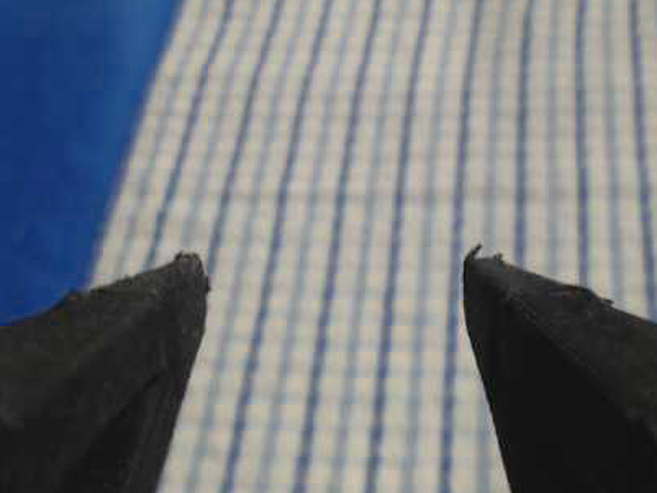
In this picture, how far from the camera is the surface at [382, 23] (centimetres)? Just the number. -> 56
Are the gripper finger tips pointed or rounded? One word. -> Pointed
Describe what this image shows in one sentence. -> Two dark gripper fingers reach in from the bottom corners over a white and blue striped cloth, with a solid blue area at the upper left.
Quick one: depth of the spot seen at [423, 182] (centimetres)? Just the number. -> 48
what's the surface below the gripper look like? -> It's a white cloth with blue stripes and a faint check pattern, next to a plain blue area.
